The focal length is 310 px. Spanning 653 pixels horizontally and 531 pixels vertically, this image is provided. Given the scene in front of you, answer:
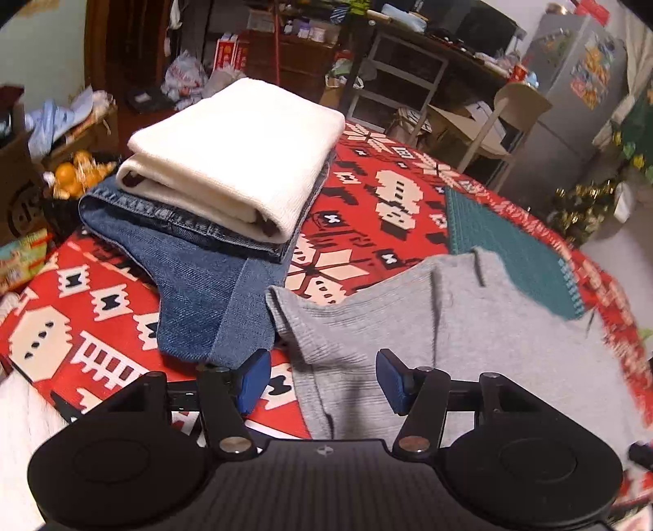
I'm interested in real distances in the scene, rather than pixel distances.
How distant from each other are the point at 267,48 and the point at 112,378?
179.4 cm

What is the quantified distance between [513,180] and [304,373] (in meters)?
1.801

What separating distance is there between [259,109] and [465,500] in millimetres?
303

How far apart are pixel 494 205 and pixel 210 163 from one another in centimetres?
46.9

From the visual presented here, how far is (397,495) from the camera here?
45 millimetres

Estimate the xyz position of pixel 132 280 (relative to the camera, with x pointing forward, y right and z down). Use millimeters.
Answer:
(190, -142, -4)

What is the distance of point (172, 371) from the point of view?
6.50 inches

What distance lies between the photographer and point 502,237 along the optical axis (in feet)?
1.289

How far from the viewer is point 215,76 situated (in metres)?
1.400

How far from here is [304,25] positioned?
1.223 m

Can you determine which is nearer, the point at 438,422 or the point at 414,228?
the point at 438,422

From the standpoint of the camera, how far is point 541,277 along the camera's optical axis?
1.203 ft

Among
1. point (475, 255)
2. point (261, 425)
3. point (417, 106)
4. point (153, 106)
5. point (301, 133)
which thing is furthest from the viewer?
point (417, 106)

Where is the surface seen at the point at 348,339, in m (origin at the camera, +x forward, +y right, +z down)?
(0.204, 0.015, 0.037)

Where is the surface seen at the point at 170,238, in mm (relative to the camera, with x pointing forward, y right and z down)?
(206, -117, -35)

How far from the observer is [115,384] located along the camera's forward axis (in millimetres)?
145

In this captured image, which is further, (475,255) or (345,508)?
(475,255)

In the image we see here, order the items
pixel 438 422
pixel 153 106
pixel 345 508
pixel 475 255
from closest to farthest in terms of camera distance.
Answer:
1. pixel 345 508
2. pixel 438 422
3. pixel 475 255
4. pixel 153 106

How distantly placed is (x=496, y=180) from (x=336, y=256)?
131.7 centimetres

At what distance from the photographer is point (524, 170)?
138.3 centimetres

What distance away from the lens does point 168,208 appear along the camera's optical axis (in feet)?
0.670

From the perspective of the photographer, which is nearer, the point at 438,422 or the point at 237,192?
the point at 438,422

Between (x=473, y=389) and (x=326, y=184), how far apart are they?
11.37 inches
